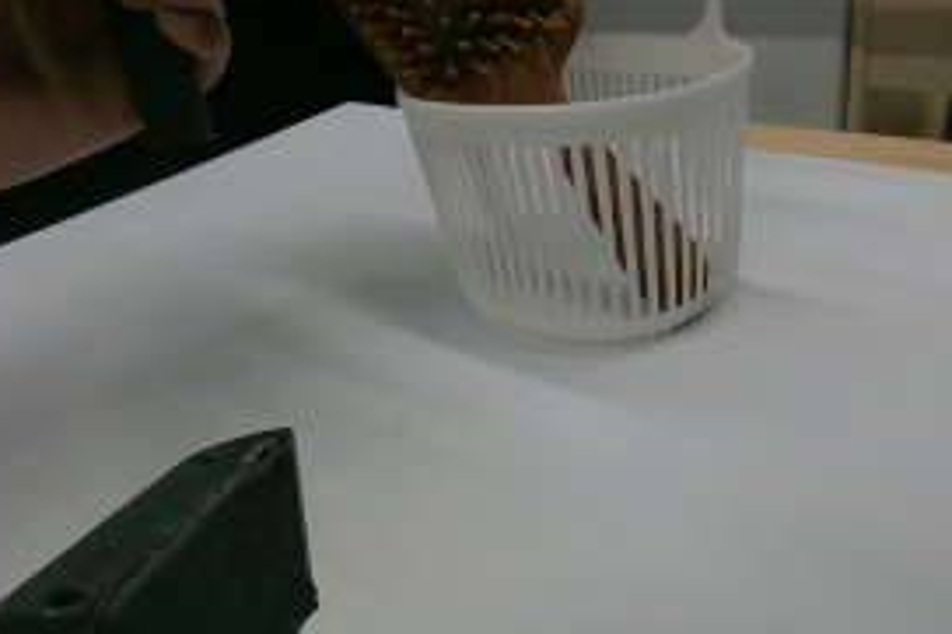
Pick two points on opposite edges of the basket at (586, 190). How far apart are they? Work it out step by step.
True size ~ 12.3 cm
Edge pixels: (445, 242), (741, 143)
Size in pixels = sqrt((741 - 445)**2 + (242 - 143)**2) = 312 px
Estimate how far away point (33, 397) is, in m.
0.335
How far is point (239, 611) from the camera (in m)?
0.076
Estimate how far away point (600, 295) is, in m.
0.284
